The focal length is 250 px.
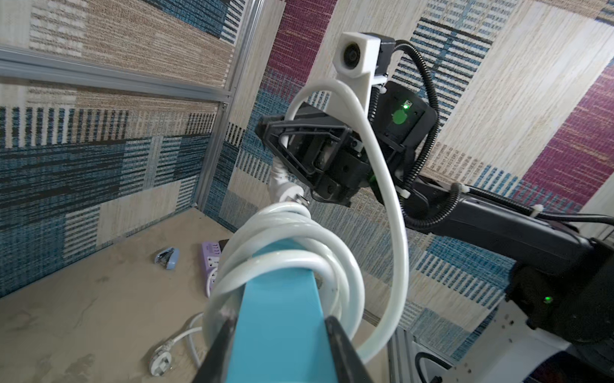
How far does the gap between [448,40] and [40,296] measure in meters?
0.95

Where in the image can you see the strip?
[277, 317]

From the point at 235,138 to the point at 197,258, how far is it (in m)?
0.36

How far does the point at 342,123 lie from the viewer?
23.7cm

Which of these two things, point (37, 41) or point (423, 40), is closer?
point (37, 41)

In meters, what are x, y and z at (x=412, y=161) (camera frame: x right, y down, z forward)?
(0.130, -0.036, 0.329)

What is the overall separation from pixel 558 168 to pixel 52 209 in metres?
1.04

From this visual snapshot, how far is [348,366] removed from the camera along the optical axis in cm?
7.9

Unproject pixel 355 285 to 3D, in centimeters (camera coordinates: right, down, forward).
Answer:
(2.4, 4.4, 13.2)

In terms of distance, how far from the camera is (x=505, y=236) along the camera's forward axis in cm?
35.6

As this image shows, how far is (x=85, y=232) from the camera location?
0.50 m

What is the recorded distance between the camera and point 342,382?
0.07 meters

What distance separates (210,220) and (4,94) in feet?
1.87

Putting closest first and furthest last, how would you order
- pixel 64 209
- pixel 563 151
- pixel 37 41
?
pixel 37 41 < pixel 64 209 < pixel 563 151

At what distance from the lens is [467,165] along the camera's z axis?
655 millimetres

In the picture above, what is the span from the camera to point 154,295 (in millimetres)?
511

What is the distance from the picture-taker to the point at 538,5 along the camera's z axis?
55.2cm

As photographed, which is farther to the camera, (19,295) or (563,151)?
(563,151)
